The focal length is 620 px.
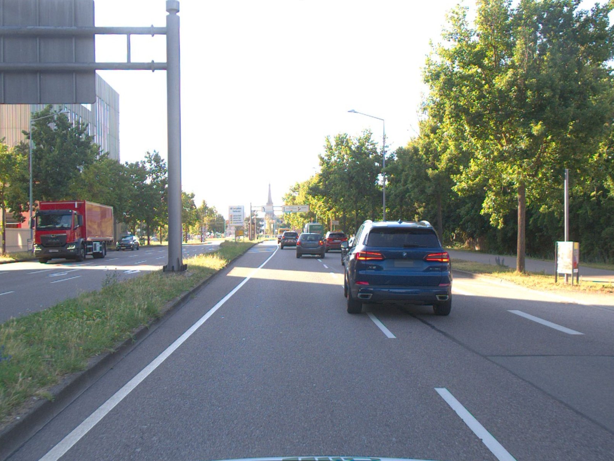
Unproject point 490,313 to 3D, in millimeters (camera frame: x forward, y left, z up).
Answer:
(12337, -3630, -1566)

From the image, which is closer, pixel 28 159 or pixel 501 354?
pixel 501 354

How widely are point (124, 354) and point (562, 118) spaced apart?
51.3ft

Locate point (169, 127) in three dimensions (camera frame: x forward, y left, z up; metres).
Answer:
(18.17, 4.04, 2.89)

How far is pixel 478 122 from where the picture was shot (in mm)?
20436

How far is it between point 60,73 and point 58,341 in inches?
521

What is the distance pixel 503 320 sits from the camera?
11.4 m

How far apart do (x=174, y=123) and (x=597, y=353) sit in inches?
521

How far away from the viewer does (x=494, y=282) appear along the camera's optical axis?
66.1 ft

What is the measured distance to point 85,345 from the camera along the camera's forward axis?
279 inches

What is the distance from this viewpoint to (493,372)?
7.17m

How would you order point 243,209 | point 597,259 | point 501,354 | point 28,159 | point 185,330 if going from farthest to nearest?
1. point 243,209
2. point 28,159
3. point 597,259
4. point 185,330
5. point 501,354

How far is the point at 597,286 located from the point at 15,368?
16500 millimetres

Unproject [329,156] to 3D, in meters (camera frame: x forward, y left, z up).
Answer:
(70.72, -2.51, 7.98)

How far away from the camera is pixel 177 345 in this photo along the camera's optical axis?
27.5ft

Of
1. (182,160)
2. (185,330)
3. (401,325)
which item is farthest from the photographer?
(182,160)

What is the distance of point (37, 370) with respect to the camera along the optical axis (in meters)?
5.72

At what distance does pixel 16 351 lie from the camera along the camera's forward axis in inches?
245

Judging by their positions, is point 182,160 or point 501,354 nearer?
point 501,354

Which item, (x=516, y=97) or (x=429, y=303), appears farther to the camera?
(x=516, y=97)

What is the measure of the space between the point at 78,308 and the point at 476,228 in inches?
1468

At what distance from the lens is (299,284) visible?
18.6m

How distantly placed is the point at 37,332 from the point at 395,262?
5638mm
